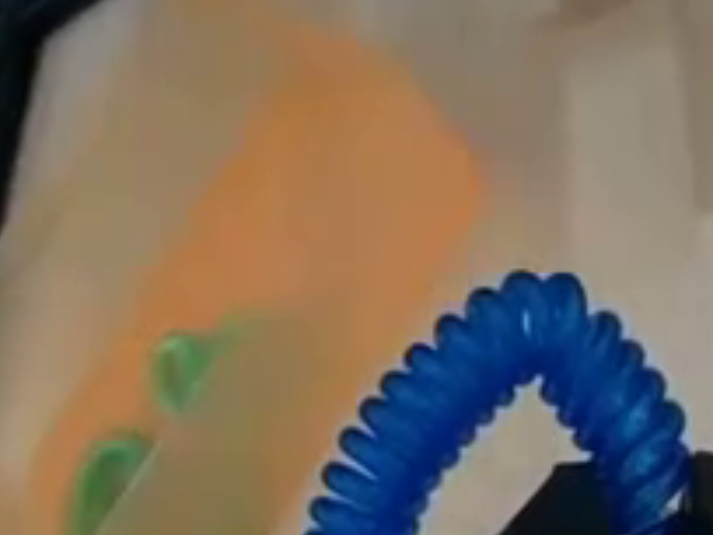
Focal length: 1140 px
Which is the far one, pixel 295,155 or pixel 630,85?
pixel 295,155
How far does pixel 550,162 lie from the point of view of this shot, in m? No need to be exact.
0.40 metres
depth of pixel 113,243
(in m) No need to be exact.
0.54 metres
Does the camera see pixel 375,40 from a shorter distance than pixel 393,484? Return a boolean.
false
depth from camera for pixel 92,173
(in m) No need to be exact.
0.53 metres
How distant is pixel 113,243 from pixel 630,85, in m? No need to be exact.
0.26 metres
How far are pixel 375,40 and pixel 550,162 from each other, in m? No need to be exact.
0.13 metres
